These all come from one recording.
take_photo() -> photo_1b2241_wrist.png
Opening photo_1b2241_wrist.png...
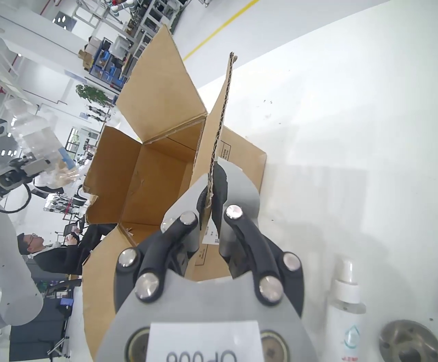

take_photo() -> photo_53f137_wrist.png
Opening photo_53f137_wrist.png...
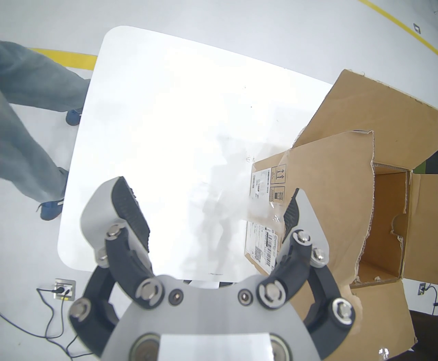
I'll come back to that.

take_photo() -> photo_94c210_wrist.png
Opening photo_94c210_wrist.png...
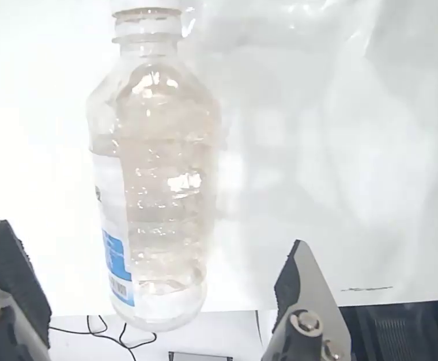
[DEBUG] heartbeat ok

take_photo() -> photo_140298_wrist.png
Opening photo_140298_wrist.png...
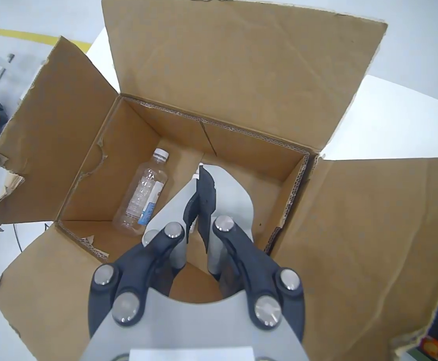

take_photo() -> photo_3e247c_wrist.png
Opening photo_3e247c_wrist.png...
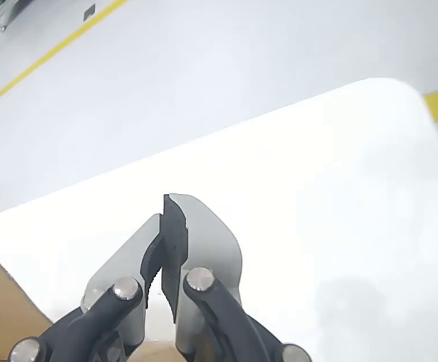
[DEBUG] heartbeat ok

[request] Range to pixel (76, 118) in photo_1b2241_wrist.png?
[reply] Around 218 inches.
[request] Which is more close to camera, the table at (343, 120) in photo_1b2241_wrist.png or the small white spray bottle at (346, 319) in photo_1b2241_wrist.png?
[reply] The small white spray bottle.
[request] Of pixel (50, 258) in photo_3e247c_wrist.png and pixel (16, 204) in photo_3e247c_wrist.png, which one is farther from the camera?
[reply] Pixel (16, 204) in photo_3e247c_wrist.png.
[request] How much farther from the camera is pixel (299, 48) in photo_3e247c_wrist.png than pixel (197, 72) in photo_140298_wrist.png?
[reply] 38 inches.
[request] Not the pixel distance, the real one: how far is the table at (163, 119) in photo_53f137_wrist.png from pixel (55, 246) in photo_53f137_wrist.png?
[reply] Around 40 inches.
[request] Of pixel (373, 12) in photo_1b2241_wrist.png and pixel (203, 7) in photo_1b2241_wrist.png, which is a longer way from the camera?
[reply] Pixel (203, 7) in photo_1b2241_wrist.png.
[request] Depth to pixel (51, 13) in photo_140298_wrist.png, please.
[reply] Around 64 inches.
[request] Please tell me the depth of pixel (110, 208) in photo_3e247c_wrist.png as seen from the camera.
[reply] Around 17 inches.
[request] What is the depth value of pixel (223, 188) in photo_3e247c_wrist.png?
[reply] Around 14 inches.
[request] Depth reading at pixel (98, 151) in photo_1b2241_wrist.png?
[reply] Around 14 inches.
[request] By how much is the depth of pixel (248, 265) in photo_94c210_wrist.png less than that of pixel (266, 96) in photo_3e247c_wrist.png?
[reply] 37 inches.
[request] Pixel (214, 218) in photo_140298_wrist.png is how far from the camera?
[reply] Around 4 inches.
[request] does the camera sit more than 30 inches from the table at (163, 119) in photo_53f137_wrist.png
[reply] No.
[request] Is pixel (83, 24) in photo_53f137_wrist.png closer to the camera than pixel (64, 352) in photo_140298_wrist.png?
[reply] No.
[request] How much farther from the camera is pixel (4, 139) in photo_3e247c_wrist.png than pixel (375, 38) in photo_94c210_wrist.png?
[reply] 70 inches.
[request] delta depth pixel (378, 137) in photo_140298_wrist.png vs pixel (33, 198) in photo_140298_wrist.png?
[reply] Around 6 inches.
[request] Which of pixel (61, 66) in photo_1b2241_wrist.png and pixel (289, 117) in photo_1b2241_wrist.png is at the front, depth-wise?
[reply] Pixel (289, 117) in photo_1b2241_wrist.png.
